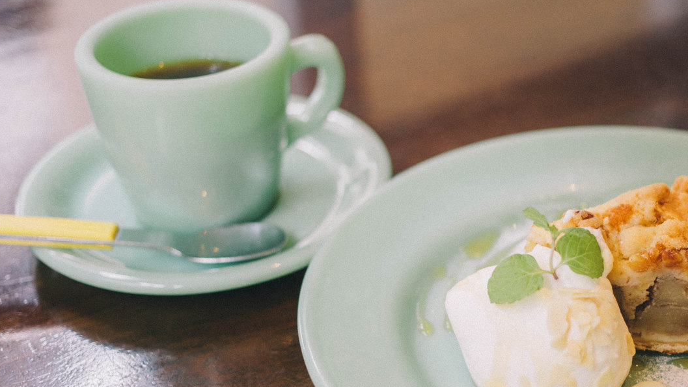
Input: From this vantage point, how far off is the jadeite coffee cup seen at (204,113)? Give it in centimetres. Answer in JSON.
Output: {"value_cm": 38.9}
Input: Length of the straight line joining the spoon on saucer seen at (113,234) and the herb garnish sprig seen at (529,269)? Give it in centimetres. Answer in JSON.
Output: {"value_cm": 16.0}
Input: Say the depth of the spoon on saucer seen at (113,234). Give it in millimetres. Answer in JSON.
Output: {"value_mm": 396}
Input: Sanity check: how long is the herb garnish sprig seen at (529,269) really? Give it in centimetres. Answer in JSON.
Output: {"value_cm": 3.9}
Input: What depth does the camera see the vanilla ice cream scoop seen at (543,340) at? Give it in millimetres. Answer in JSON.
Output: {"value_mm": 346}
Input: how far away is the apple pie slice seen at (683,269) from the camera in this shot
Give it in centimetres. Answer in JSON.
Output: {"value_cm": 37.5}
